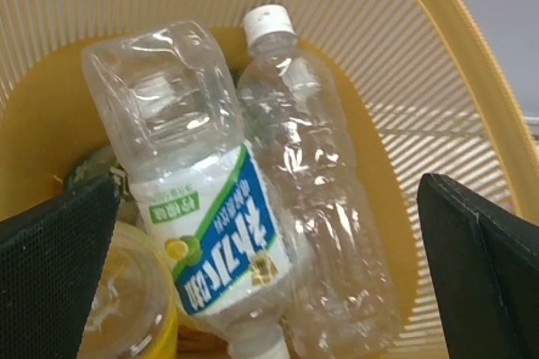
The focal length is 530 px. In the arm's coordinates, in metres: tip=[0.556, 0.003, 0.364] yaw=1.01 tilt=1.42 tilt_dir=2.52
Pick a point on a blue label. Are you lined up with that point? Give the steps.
Blue label: pixel (239, 228)
Where the gripper would land, going straight down: (189, 281)
Offset right in the picture ~ 0.018 m
Offset up in the picture ~ 0.023 m
Picture right, in the arm's axes = (cos(yaw), sin(yaw)) = (cos(1.01), sin(1.01)) = (0.532, 0.847)
Picture up, in the arm's axes = (-sin(yaw), cos(yaw)) = (-0.847, 0.532)
Move = offset right * picture right + offset up * picture up = 0.018 * (0.532, 0.847) + 0.023 * (-0.847, 0.532) = (-0.010, 0.027) m
New position = tip + move = (0.556, 0.003) + (-0.010, 0.027) = (0.546, 0.030) m
Length of the move = sqrt((-0.010)**2 + 0.027**2) = 0.029 m
Lined up (within 0.02 m)? 0.029 >= 0.02, so no
